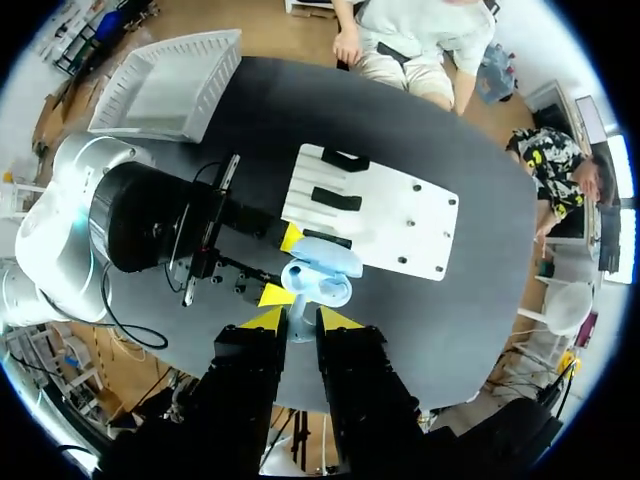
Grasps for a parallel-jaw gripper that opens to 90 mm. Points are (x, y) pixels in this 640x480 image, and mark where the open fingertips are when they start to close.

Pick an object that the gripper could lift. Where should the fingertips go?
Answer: [[330, 215], [337, 187]]

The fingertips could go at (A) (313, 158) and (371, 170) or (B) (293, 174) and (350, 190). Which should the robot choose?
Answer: A

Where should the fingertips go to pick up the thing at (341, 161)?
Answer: [[340, 176], [346, 151]]

